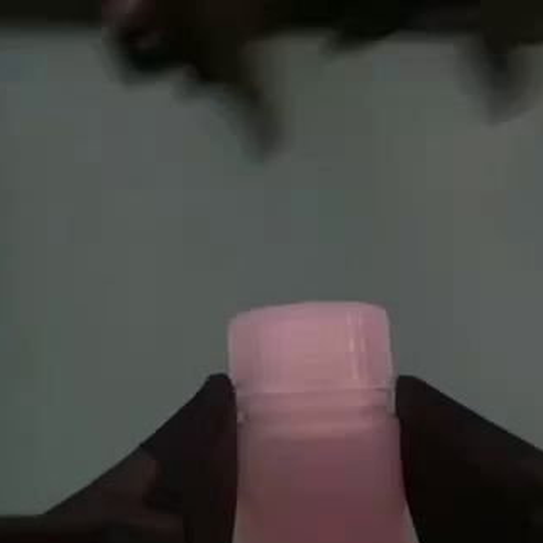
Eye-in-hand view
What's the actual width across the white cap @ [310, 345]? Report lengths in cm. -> About 1.6 cm.
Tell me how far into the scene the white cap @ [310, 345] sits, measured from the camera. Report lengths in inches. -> The depth is 3.9 in.
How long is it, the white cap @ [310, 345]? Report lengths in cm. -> That's around 3.0 cm.
